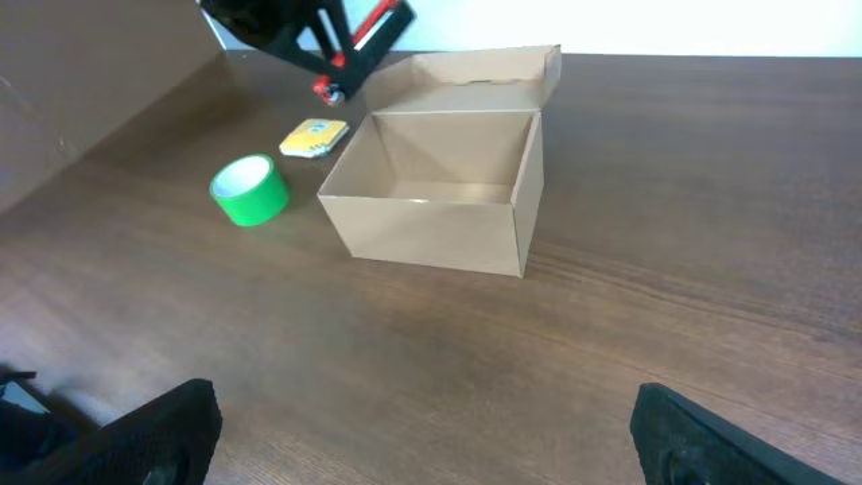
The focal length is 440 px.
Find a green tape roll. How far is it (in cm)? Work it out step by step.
Pixel: (249, 193)
Edges: (223, 207), (277, 175)
Size in the image = √((277 - 223)² + (207 - 175)²) = 63 px
Actual size ≈ 7.9 cm
Depth = focal length · actual size / size in the image = 440 · 7.9 / 63 = 55.2 cm
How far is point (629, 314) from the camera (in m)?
0.377
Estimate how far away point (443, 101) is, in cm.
51.1
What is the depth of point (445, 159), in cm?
52.3
